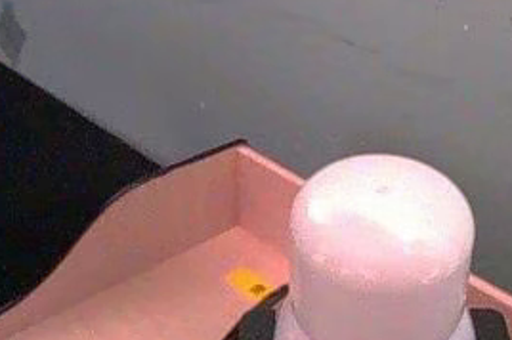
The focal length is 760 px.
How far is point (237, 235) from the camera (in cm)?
44.5
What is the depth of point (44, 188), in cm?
63.5
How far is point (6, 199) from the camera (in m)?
0.62
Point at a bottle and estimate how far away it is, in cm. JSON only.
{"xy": [373, 331], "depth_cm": 12.8}
